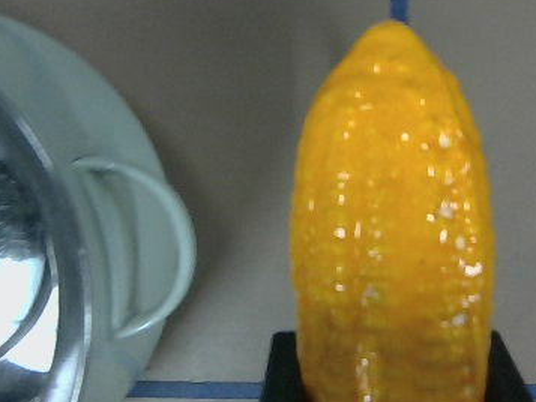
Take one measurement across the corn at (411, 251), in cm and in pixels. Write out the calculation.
True size ≈ 3.9 cm
Endpoints: (290, 251), (494, 251)
Size in the image = 494 − 290 = 204 px
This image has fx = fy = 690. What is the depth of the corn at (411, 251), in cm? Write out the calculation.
Distance = focal length × true size ÷ size in the image = 690 × 3.9 ÷ 204 = 13.2 cm
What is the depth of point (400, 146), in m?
0.129
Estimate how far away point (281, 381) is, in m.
0.134
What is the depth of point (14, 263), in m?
0.356
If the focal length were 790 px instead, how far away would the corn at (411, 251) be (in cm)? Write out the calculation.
Distance = focal length × true size ÷ size in the image = 790 × 3.9 ÷ 204 = 15.1 cm
